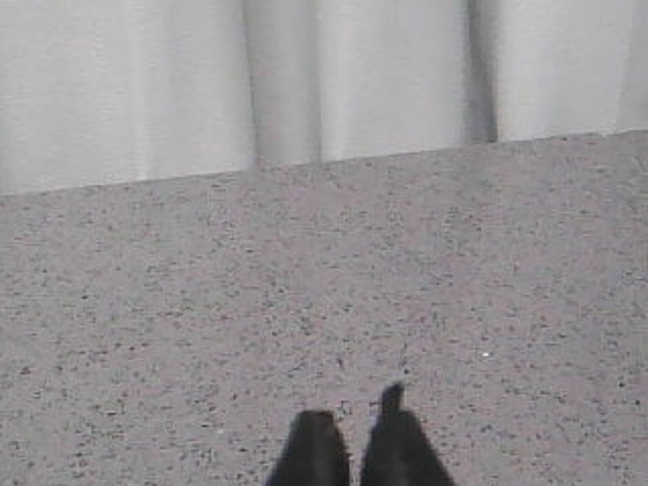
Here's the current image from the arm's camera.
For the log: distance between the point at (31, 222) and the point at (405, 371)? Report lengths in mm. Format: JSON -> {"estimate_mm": 224}
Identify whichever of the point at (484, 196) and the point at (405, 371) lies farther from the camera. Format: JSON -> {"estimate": "point at (484, 196)"}
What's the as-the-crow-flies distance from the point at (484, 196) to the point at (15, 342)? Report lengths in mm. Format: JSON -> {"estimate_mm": 260}
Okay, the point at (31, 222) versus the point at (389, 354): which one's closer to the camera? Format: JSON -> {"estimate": "point at (389, 354)"}
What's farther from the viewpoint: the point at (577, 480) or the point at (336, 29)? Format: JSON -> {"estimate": "point at (336, 29)"}
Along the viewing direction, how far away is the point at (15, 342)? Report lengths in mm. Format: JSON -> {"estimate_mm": 446}
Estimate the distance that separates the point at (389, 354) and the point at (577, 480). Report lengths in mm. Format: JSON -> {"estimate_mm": 100}
